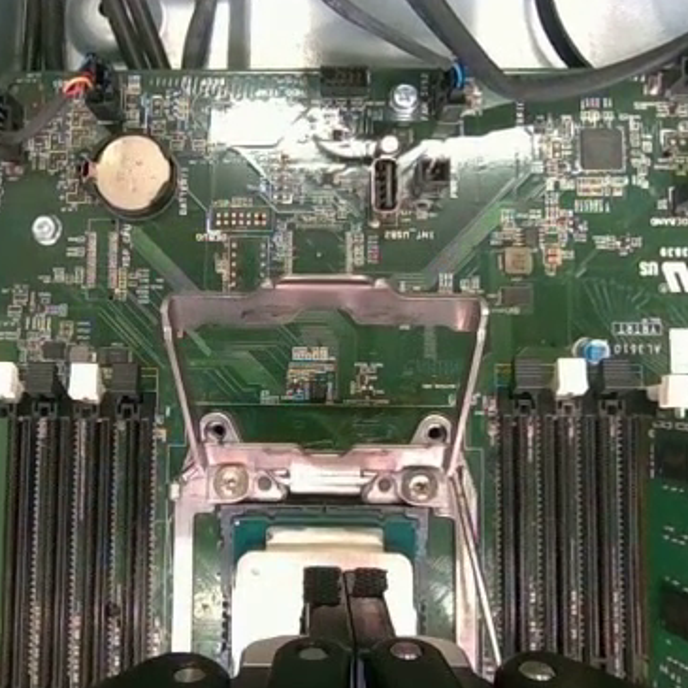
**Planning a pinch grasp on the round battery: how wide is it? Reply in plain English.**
I'd say 19 millimetres.

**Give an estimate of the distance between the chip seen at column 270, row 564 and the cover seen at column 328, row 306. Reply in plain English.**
I get 65 millimetres.

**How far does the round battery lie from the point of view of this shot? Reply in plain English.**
Approximately 192 millimetres.

